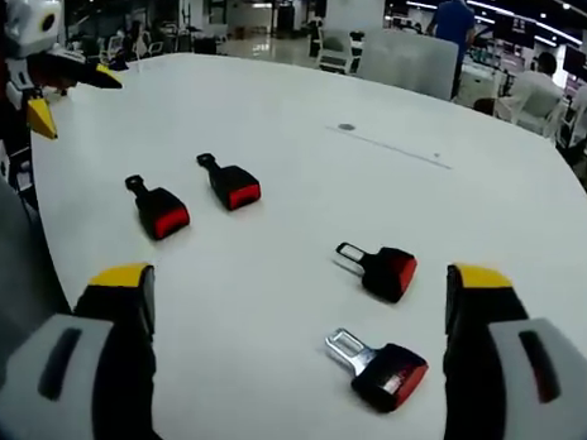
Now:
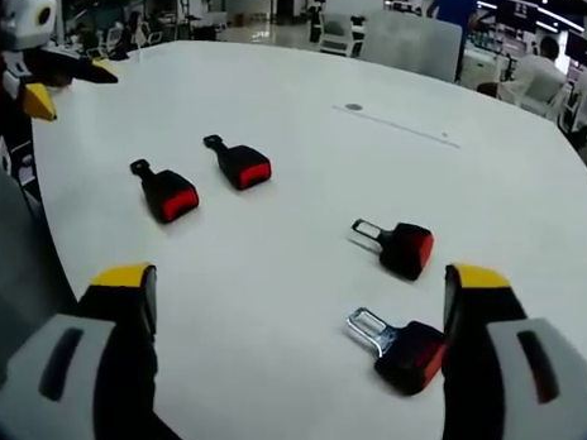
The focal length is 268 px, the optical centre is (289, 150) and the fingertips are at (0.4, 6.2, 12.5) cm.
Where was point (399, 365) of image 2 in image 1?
[375, 384]
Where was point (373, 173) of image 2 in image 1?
[362, 196]
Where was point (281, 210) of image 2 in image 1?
[269, 231]
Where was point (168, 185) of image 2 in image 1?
[161, 202]
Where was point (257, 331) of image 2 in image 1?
[241, 348]
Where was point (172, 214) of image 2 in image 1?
[164, 231]
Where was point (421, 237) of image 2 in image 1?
[404, 261]
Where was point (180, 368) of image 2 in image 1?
[170, 378]
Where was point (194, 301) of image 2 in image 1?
[183, 316]
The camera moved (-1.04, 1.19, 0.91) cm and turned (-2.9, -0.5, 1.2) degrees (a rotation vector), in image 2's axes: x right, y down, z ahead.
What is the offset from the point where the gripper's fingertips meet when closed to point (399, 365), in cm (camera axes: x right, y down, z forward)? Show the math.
In image 1: (375, 384)
Lens distortion: too large to triangulate
Estimated depth ≈ 12.6 cm
Right of the camera ≈ 7.5 cm
Down from the camera ≈ 14.7 cm
Offset = (right, down, depth) - fingertips = (7.5, 14.7, 12.6) - (0.4, 6.2, 12.5) = (7.1, 8.5, 0.1) cm
Would the fingertips close on that exact spot? no
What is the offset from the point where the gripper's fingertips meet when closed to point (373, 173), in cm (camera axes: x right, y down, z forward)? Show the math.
In image 1: (362, 196)
Lens distortion: small
Without the rotation = (362, 196) rotated by (2.9, 0.5, -1.2) degrees = (365, 181)
Shift in x = 365 - 373 = -8 px, too small to triangulate
Estimated depth ≈ 36.8 cm
Right of the camera ≈ 12.0 cm
Down from the camera ≈ 3.3 cm
Offset = (right, down, depth) - fingertips = (12.0, 3.3, 36.8) - (0.4, 6.2, 12.5) = (11.6, -2.9, 24.3) cm
Would the fingertips close on that exact spot? no
